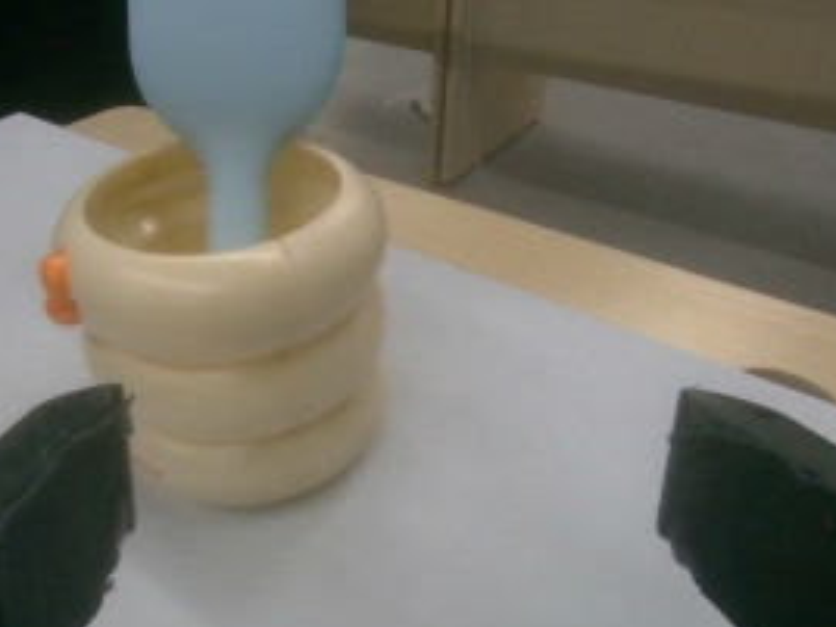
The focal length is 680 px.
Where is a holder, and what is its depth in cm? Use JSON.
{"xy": [226, 350], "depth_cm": 18.7}
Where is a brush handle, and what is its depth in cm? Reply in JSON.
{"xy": [238, 107], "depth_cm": 21.5}
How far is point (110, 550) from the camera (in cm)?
8.7
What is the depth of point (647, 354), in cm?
29.6
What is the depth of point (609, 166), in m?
1.898
